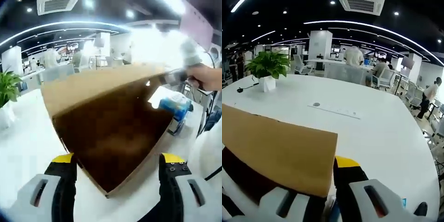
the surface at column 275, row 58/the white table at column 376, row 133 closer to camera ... the white table at column 376, row 133
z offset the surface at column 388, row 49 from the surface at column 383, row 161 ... 4.09 metres
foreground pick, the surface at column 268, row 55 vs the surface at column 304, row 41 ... the surface at column 268, row 55
